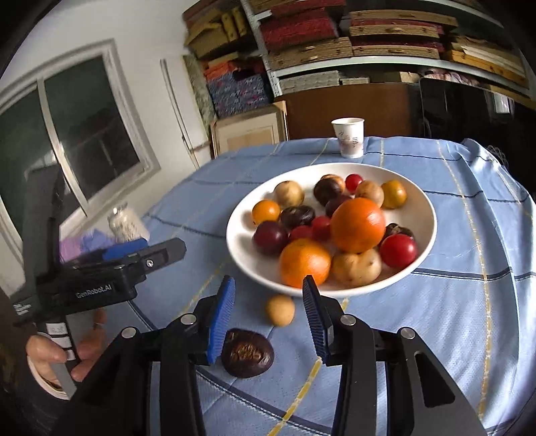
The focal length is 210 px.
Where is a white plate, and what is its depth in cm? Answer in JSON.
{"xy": [425, 235], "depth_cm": 16.6}
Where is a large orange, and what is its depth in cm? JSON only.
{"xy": [357, 225], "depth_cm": 14.3}
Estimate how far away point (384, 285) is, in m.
0.136
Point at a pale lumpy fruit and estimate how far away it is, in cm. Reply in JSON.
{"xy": [357, 267], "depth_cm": 15.5}
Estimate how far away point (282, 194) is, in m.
0.290
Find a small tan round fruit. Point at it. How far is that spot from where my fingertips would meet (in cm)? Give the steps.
Where the fingertips would meet: pixel (271, 285), depth ≈ 12.9 cm
Small tan round fruit: pixel (280, 309), depth ≈ 16.4 cm
Forward = object depth - fingertip depth = 16.4 - 12.9 = 3.5 cm
Right of the fingertips ≈ 0.8 cm
Down from the fingertips ≈ 3.2 cm
Distance = √(forward² + right² + down²) = √(3.5² + 0.8² + 3.2²) = 4.8 cm
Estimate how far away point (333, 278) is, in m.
0.173
